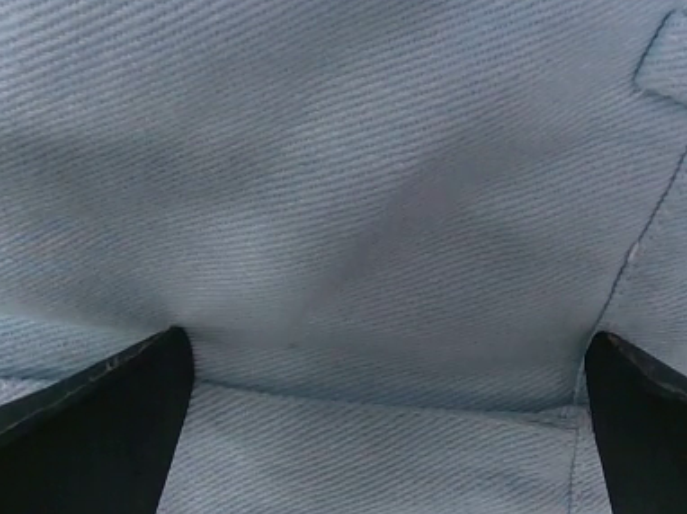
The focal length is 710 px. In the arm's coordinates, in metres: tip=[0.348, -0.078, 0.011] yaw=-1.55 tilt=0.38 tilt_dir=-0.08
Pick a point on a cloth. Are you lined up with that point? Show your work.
Cloth: pixel (292, 94)
Spot straight below the gripper: (387, 349)
Gap right in the image ≈ -0.015 m
Gap up in the image ≈ 0.056 m
Image right, in the arm's axes = (cos(yaw), sin(yaw)) = (cos(-1.55), sin(-1.55)) = (0.021, -1.000)
Image up, in the arm's axes = (-sin(yaw), cos(yaw)) = (1.000, 0.021)
Move = gap right * image right + gap up * image up = -0.015 * (0.021, -1.000) + 0.056 * (1.000, 0.021) = (0.056, 0.016) m
New position = tip + move = (0.348, -0.078) + (0.056, 0.016) = (0.404, -0.062) m
Length of the move = sqrt(0.056^2 + 0.016^2) = 0.058 m
Lined up (within 0.02 m)? 0.058 >= 0.02, so no
